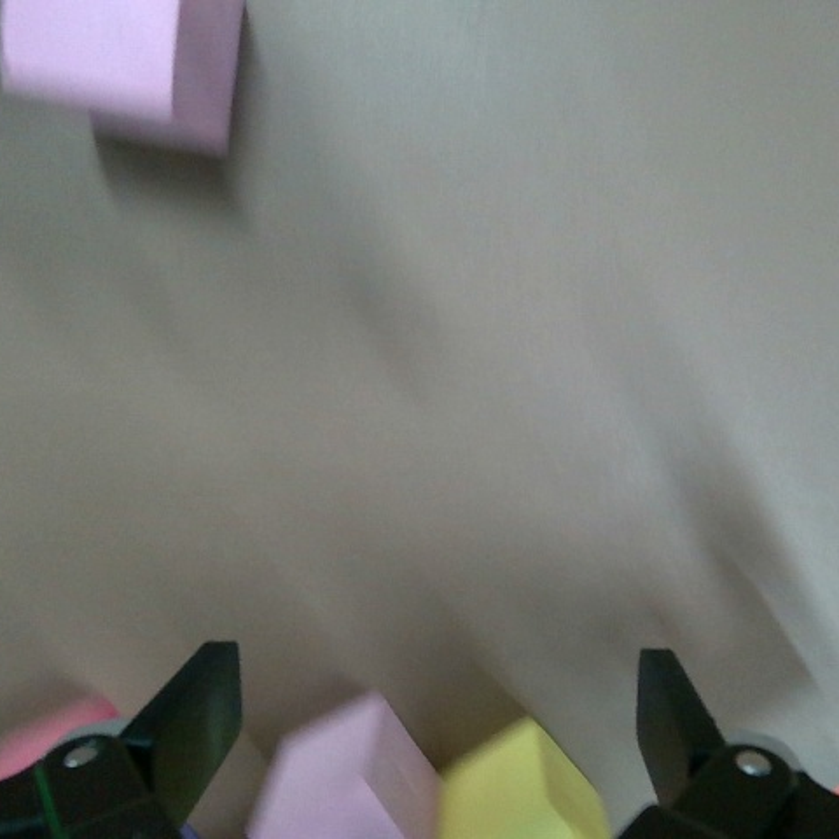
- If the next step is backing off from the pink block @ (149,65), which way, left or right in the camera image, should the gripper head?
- right
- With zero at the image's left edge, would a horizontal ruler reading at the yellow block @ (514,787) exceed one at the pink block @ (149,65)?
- yes
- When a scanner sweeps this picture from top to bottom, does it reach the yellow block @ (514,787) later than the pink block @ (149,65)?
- yes
